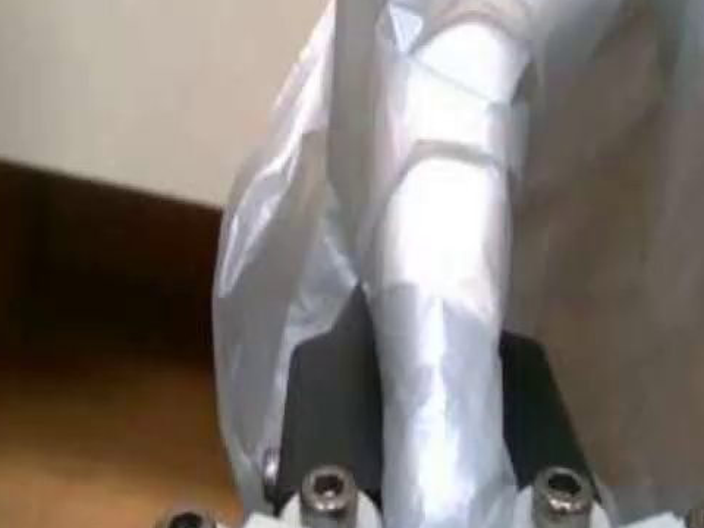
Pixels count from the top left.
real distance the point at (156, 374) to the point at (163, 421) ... 4.2 cm
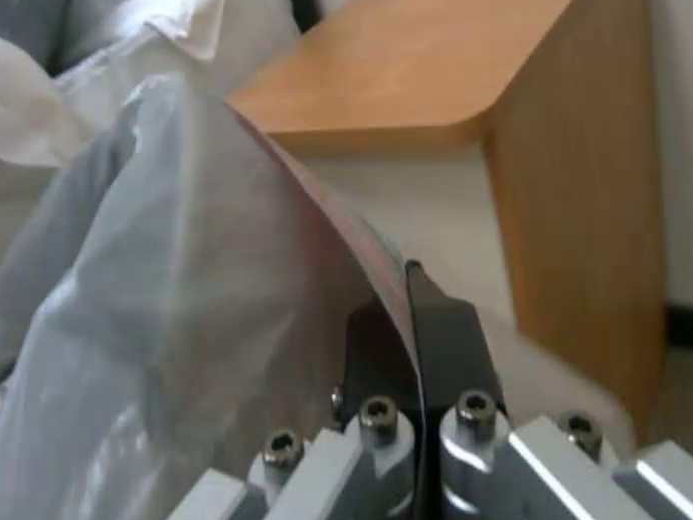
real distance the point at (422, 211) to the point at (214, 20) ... 40.3 cm
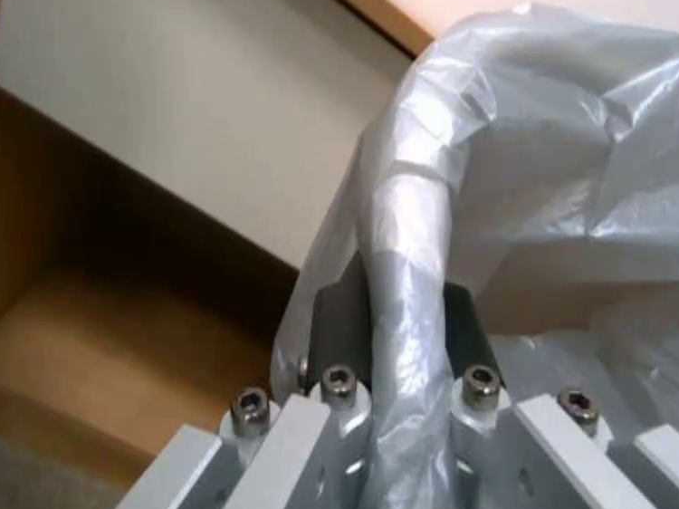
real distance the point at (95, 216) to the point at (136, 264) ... 7.3 cm
